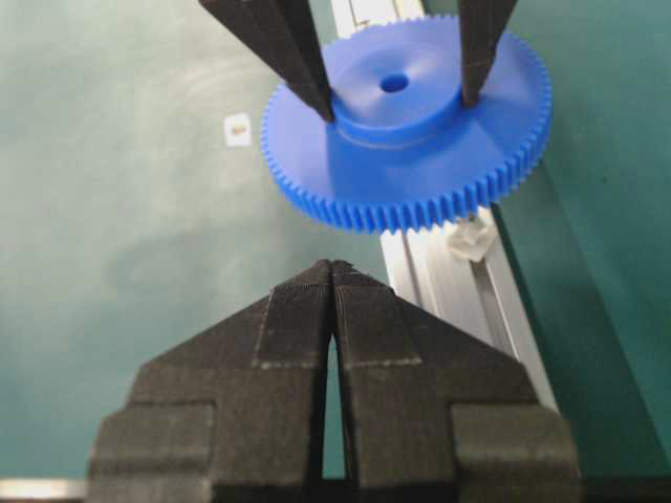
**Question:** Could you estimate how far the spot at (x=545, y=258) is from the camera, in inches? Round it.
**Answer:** 14

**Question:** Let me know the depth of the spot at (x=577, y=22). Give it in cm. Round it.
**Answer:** 47

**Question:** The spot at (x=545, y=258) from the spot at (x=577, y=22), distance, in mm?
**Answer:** 202

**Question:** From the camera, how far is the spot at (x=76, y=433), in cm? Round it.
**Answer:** 35

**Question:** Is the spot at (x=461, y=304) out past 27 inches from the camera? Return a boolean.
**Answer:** False

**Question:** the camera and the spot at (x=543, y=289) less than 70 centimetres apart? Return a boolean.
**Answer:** True

